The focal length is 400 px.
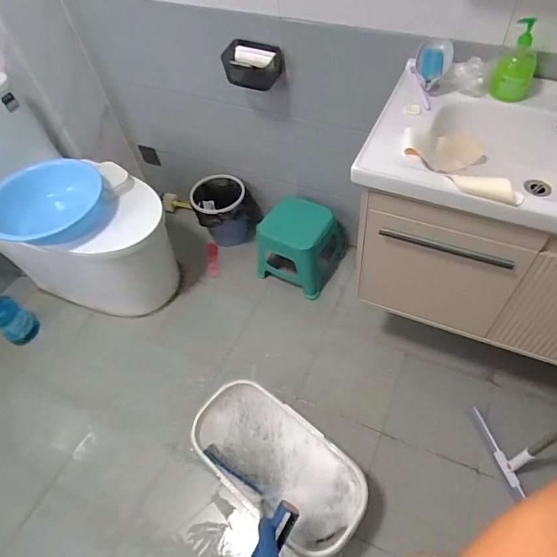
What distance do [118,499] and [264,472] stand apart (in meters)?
0.459

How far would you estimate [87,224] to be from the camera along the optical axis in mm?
1198

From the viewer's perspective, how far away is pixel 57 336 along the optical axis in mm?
1481

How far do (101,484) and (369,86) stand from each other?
1.401m

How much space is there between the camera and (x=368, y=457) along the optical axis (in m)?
1.157

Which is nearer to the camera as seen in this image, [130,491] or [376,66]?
[376,66]

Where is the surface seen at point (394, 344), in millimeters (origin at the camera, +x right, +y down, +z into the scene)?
(395, 221, 1316)

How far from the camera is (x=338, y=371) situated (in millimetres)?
1330

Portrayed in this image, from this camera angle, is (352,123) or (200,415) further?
(352,123)

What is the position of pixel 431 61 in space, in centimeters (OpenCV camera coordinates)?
(35.5, -49.9, 89.2)

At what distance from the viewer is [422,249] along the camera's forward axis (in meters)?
0.875

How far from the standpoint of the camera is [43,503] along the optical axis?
121.3cm

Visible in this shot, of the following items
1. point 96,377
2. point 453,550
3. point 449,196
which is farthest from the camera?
point 96,377

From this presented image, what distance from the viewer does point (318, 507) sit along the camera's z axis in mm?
997

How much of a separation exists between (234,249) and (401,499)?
3.432 ft

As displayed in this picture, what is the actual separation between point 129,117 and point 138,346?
0.852 meters

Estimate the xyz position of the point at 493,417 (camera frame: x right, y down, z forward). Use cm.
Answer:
(64.3, 41.5, 114.1)

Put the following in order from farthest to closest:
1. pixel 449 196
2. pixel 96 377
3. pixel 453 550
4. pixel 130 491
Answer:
pixel 96 377, pixel 130 491, pixel 453 550, pixel 449 196

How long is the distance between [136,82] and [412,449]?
1.492 metres

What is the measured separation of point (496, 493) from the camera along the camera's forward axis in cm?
103.3

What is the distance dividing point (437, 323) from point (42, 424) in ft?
4.096

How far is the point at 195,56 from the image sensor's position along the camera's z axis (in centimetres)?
125.4

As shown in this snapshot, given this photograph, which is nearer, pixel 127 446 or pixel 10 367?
pixel 127 446
